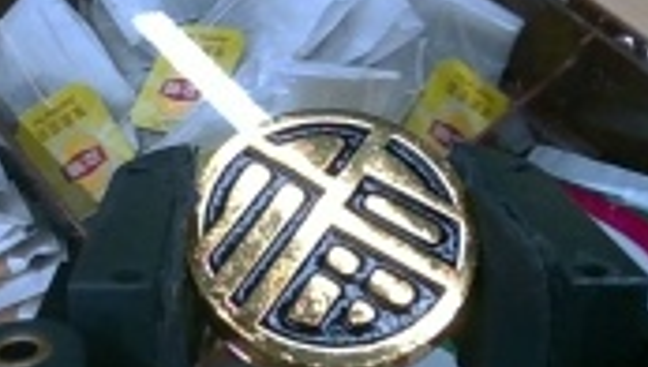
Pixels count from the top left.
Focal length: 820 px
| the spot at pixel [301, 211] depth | 90 mm |
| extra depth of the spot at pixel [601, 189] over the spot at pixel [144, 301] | 140 mm |
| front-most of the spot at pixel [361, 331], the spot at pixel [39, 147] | the spot at pixel [361, 331] |
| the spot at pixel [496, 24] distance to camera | 217 mm |
